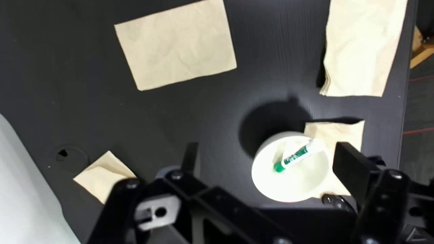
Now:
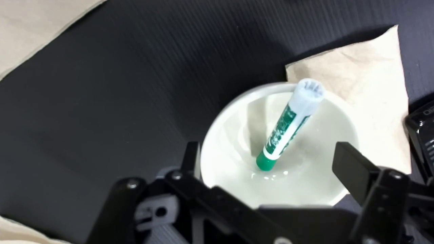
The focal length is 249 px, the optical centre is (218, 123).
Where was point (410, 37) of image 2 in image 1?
[368, 127]
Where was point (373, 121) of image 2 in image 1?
hidden
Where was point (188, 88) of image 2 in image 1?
[253, 119]
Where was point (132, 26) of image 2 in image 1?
[239, 83]
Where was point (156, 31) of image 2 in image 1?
[249, 88]
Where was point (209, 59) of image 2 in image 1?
[269, 109]
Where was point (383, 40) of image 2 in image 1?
[355, 125]
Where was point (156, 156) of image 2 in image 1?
[220, 148]
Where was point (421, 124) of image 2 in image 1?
hidden
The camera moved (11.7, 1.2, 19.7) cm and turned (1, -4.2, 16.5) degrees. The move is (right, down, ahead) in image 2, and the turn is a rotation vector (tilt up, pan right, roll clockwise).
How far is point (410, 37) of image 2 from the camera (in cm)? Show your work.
Match in image 1: (368, 127)
Lens distortion: small
With the camera's turn undone = (368, 127) rotated by (-1, 4.2, -16.5) degrees = (389, 84)
Disparity in y = 84 - 37 = 47 px
Pixels from centre = 84 - 123 = -39 px
Depth = (focal length × move down - pixels from centre × move ahead) / disparity = (249 × 1.2 - (-39) × 19.7) / 47 = (298.8 - (-768.3)) / 47 = 1067.1 / 47 = 22.7 cm
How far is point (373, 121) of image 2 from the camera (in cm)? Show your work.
Match in image 1: hidden, so can't triangulate
Depth by eye ≈ 25.2 cm
